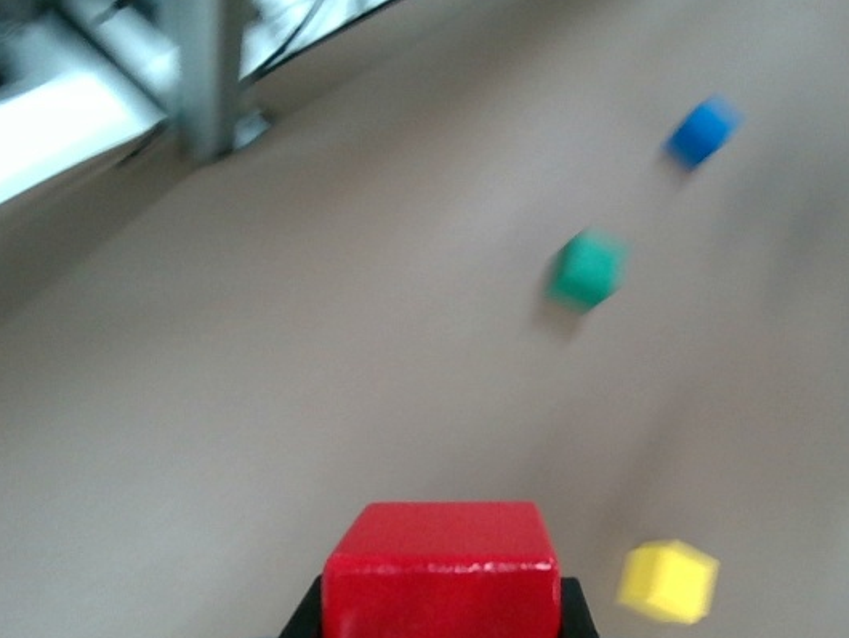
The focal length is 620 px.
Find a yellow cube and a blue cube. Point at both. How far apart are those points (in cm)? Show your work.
Yellow cube: at (667, 584), depth ≈ 52.2 cm
Blue cube: at (710, 125), depth ≈ 71.8 cm
Gap in the image plane ≈ 47.8 cm
Depth gap = 71.8 - 52.2 = 19.6 cm
Total distance = sqrt(gap in the image plane^2 + depth gap^2) = sqrt(47.8^2 + 19.6^2) = 51.7 cm
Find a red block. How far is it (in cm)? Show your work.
Position in the image: (439, 590)
Edges: (324, 626), (558, 626)
Span in the image = 558 - 324 = 234 px
Real span ≈ 4.8 cm
Depth = focal length * real span / span in the image = 620 * 4.8 / 234 = 12.7 cm
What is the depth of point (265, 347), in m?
0.492
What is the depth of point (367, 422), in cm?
50.7
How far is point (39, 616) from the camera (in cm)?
38.3
